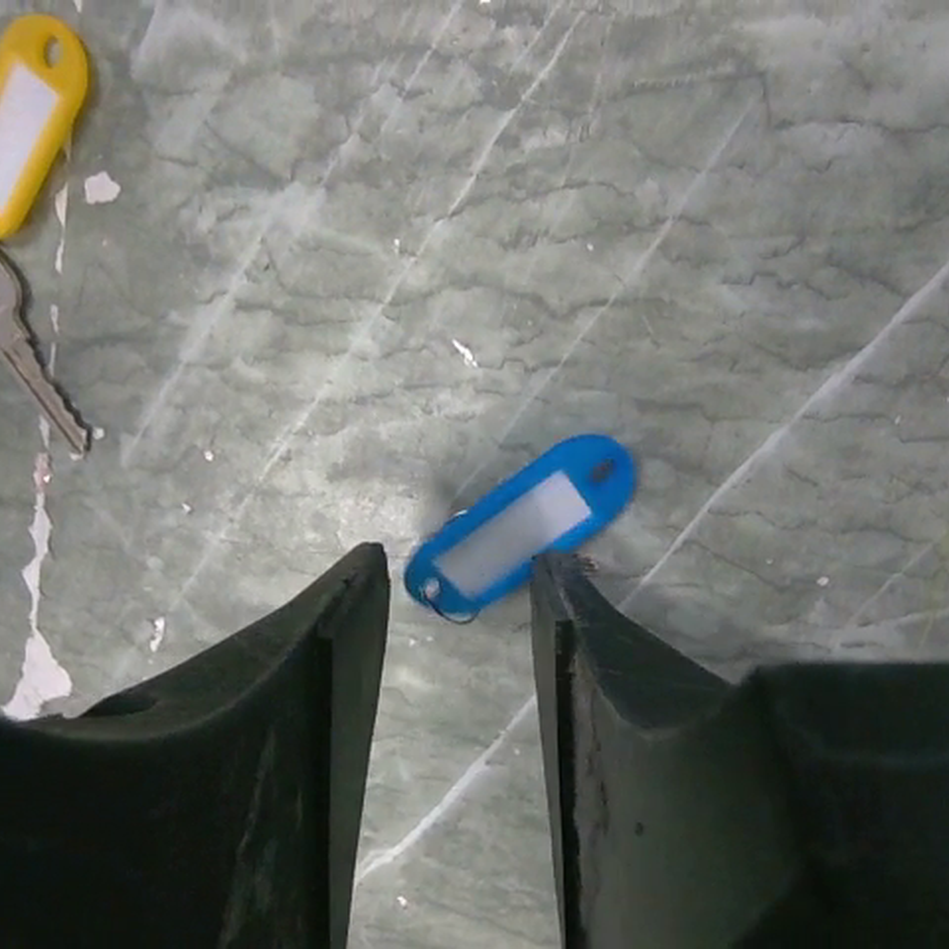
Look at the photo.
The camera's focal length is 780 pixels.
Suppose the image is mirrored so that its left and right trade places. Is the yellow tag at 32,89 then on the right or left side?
right
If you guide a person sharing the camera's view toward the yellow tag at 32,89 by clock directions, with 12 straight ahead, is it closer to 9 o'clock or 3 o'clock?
9 o'clock
